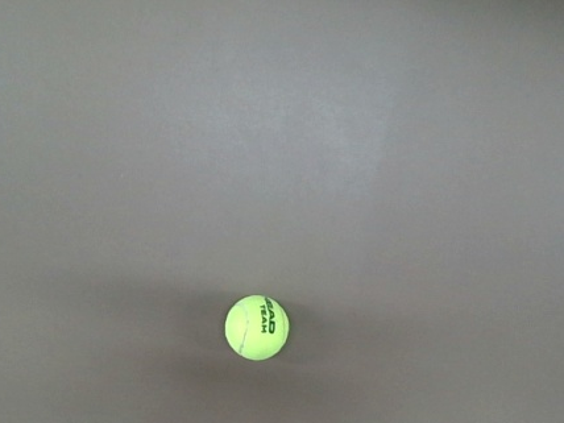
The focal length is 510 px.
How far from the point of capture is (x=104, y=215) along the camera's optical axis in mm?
551

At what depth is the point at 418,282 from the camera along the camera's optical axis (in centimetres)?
55.9

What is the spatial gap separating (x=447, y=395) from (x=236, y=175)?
33.8 cm

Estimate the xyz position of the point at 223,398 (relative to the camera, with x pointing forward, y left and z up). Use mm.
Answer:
(559, 66, -211)

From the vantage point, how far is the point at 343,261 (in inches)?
21.94

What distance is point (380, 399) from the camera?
56.1 cm

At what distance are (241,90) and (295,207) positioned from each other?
0.448 feet

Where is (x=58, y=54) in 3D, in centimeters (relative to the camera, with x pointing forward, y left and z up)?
(54.5, 23.8, 16.6)

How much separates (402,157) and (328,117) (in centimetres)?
8.9

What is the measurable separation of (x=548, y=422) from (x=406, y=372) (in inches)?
6.71

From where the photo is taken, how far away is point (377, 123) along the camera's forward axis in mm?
553

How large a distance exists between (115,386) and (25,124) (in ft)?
1.000

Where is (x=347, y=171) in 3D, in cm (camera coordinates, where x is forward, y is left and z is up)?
(55.4, -6.9, 4.1)

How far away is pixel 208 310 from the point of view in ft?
1.825

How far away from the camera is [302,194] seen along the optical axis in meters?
0.554

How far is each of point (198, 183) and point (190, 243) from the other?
0.213 ft

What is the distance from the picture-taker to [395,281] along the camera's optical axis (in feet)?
1.832

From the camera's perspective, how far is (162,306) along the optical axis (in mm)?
555
